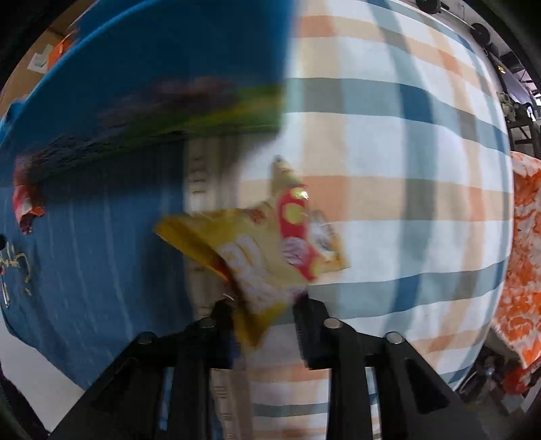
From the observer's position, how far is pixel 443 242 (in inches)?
4.69

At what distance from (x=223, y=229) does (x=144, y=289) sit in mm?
96

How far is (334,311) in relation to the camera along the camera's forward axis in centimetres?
13.2

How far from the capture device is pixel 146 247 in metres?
0.131

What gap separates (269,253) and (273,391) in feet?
0.489

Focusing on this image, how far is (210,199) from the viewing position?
12.5 centimetres

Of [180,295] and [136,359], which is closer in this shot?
[136,359]

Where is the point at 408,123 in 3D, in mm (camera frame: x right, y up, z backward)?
(97, 74, -108)

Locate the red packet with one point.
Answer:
(26,206)

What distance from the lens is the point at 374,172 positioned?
0.116 metres

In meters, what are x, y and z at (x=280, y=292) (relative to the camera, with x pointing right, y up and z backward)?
(0.004, -0.033, -0.103)

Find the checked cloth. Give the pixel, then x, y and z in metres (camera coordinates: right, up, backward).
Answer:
(405, 169), at (0.090, 0.040, -0.114)

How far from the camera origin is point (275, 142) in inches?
4.62

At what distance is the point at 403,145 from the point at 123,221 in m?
0.210

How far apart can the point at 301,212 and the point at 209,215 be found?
5.9cm

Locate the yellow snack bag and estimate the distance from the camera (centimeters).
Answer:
(256,250), 10.1 centimeters

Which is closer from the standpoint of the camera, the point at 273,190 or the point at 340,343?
the point at 340,343

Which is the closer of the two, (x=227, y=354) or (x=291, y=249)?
(x=227, y=354)

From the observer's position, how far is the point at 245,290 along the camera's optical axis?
10.3 centimetres

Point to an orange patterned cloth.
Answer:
(523, 244)

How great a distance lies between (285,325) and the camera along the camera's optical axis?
13.5cm
